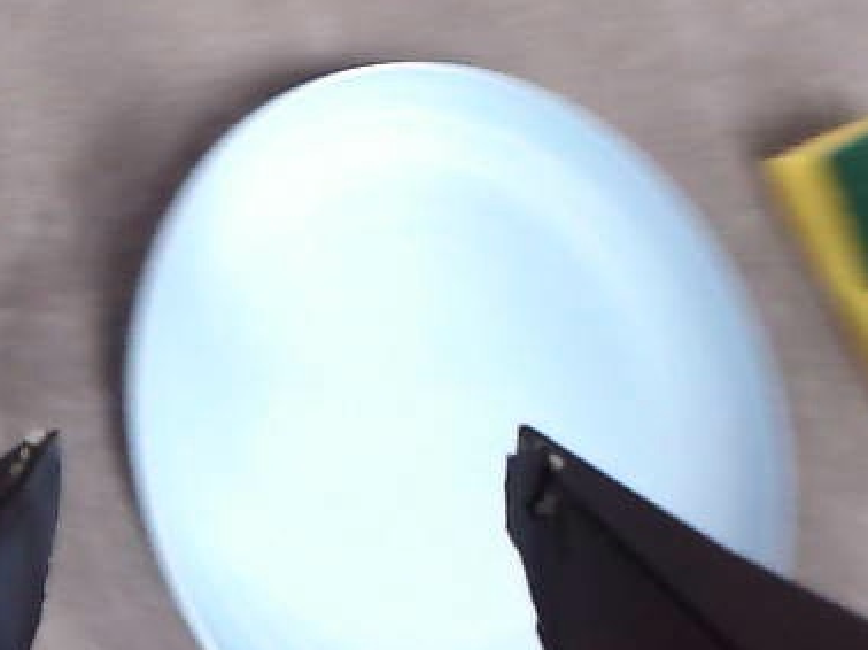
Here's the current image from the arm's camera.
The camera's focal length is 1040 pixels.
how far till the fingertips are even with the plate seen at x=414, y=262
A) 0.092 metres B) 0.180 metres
B
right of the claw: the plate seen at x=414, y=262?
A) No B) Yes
B
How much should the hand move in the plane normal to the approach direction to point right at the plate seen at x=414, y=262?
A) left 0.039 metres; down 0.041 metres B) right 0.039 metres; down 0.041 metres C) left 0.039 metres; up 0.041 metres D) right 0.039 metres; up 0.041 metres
B
